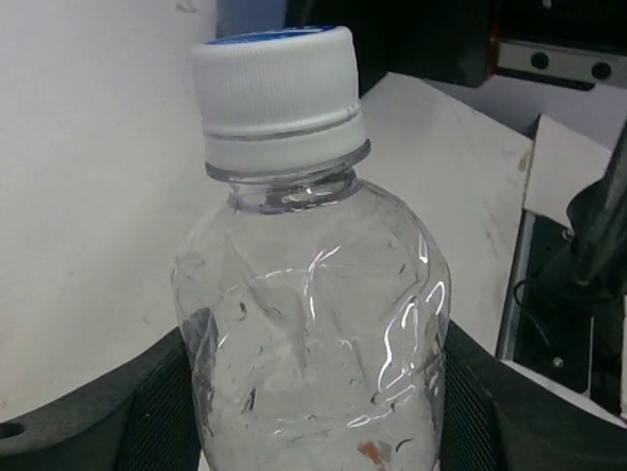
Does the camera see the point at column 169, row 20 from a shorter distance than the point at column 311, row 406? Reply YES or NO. NO.
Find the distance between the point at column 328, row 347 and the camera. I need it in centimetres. 10.3 cm.
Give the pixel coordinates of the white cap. column 279, row 93
